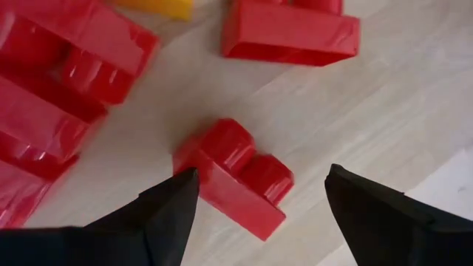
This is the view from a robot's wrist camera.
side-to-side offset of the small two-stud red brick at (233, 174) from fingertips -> 0.5 in left.
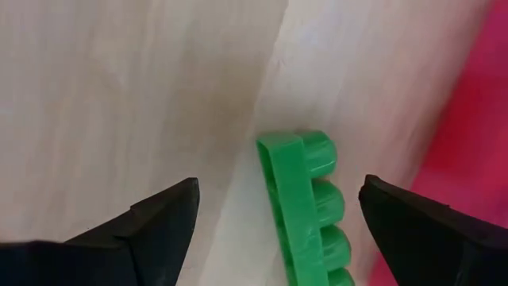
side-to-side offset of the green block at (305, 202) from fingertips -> 0.6 in right.
